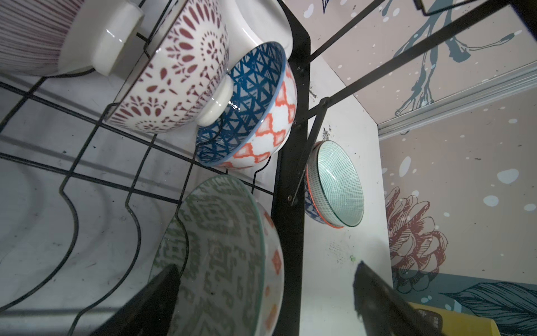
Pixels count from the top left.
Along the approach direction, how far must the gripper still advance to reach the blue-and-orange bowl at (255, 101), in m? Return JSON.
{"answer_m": 0.160}

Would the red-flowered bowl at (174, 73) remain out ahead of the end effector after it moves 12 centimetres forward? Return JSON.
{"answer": false}

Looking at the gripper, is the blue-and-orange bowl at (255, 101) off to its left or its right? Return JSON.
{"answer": "left"}

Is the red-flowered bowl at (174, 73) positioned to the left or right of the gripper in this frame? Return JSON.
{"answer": "left"}

